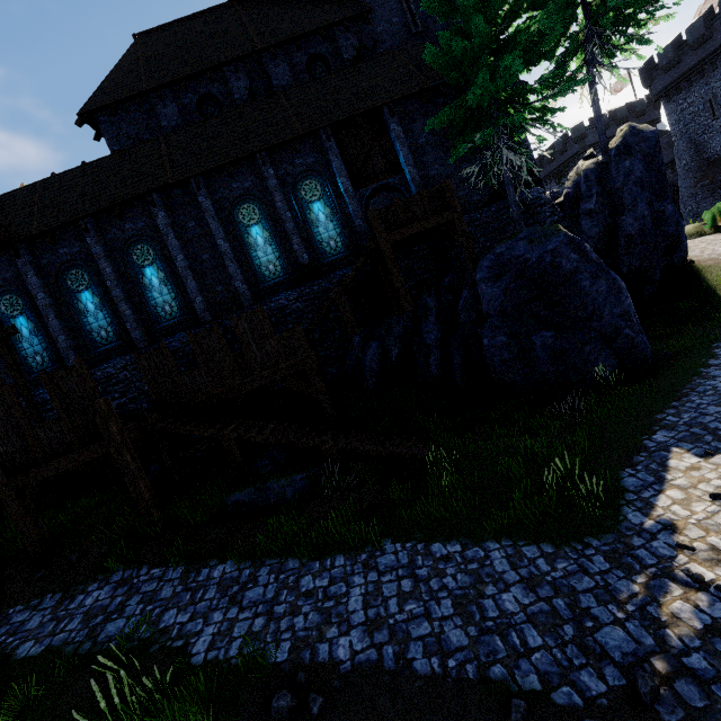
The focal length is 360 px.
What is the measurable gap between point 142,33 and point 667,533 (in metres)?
31.5

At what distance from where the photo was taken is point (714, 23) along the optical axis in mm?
27719

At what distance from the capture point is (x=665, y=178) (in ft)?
51.8

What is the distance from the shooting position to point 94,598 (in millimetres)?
8141

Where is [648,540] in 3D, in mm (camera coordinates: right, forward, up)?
(5087, 6371, -3176)

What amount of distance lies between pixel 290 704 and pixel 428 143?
19173 millimetres

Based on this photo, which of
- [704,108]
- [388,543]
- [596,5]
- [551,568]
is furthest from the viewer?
[704,108]

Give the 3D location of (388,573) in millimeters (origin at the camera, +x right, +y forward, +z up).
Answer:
(551, 7199, -4263)

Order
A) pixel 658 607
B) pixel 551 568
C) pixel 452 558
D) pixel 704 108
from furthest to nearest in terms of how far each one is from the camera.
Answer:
pixel 704 108
pixel 452 558
pixel 551 568
pixel 658 607

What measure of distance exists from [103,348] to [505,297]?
1700 cm

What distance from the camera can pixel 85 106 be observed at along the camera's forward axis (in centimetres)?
1778

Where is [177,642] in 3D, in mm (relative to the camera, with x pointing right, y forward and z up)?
(-3352, 6602, -5168)

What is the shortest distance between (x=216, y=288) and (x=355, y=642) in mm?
14527

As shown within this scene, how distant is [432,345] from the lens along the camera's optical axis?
15.2 metres

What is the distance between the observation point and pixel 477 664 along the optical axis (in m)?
5.13

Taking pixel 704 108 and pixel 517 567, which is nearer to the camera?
pixel 517 567

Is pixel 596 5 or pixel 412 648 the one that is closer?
pixel 412 648

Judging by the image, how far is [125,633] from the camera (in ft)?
22.2

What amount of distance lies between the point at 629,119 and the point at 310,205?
49.0 m

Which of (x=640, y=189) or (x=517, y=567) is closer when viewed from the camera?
(x=517, y=567)

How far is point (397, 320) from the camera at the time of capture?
49.7ft

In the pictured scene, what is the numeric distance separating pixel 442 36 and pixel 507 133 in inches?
170

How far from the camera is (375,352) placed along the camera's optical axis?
14852mm
